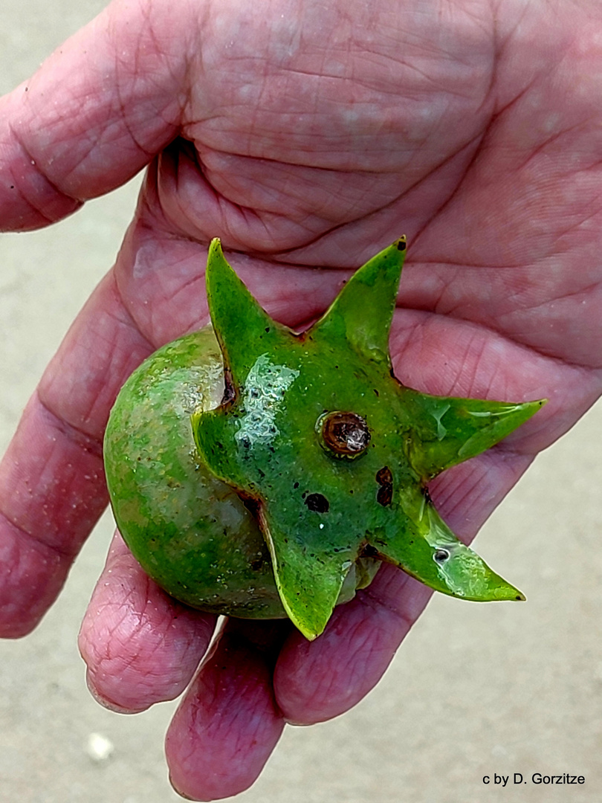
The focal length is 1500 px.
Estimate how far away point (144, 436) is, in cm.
27.3
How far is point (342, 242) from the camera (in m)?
0.321
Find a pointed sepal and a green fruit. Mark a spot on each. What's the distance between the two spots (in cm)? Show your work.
Pointed sepal: at (443, 558), depth ≈ 27.0 cm
Green fruit: at (293, 459), depth ≈ 26.4 cm
Gap across the image ≈ 3.2 cm
Depth gap = 27.0 - 26.4 = 0.6 cm
Total distance = sqrt(gap across the image^2 + depth gap^2) = sqrt(3.2^2 + 0.6^2) = 3.3 cm
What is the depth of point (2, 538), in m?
0.337
